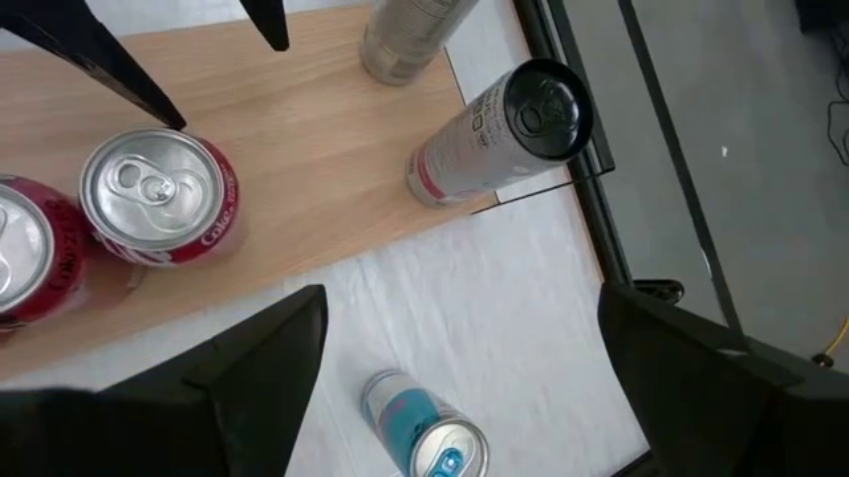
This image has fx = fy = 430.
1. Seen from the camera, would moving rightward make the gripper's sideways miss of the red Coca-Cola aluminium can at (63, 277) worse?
yes
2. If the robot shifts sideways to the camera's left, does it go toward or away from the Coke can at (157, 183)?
toward
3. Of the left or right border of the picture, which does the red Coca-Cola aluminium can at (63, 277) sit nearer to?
left
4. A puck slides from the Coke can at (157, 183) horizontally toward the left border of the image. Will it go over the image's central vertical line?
no
